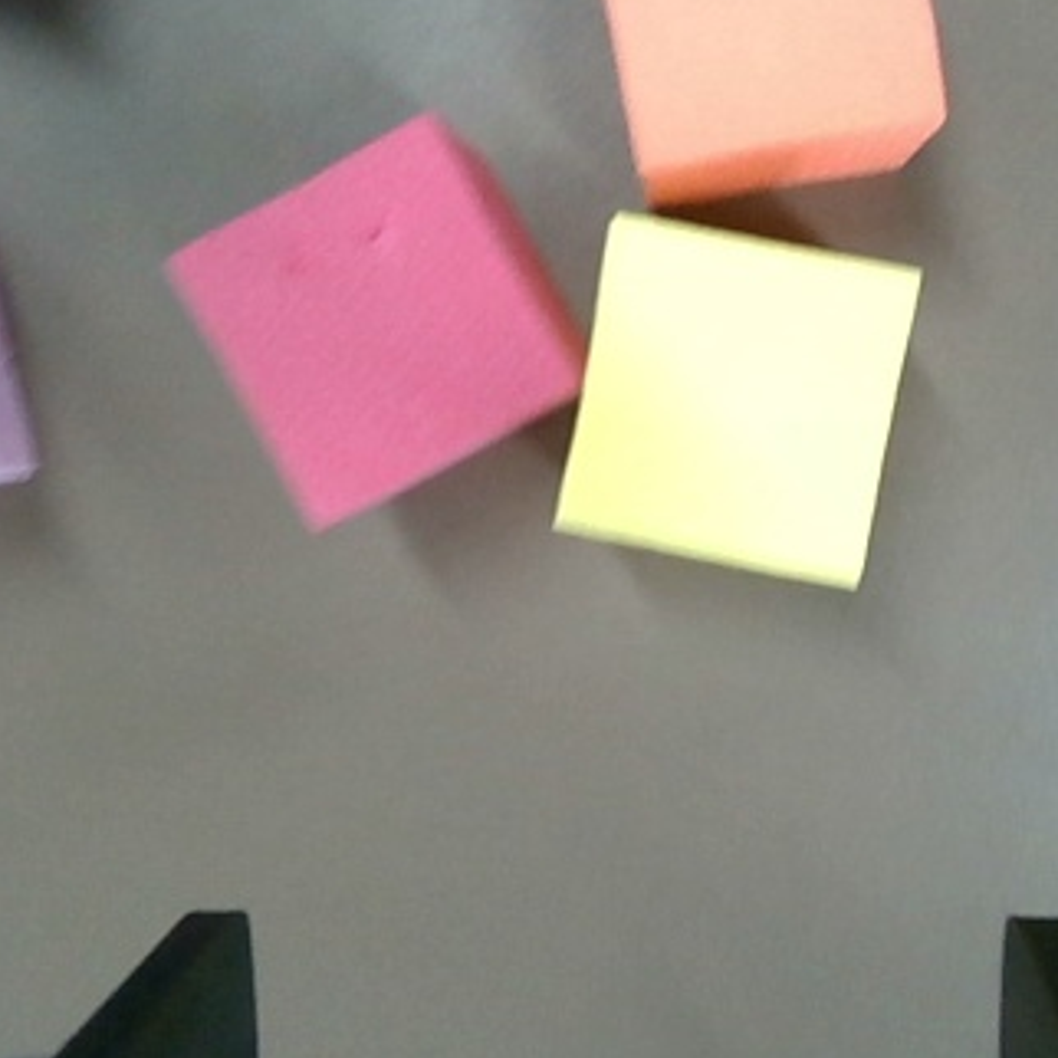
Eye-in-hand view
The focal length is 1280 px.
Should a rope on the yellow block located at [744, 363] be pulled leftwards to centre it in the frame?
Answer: yes
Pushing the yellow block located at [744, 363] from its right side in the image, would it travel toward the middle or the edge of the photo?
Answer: the middle
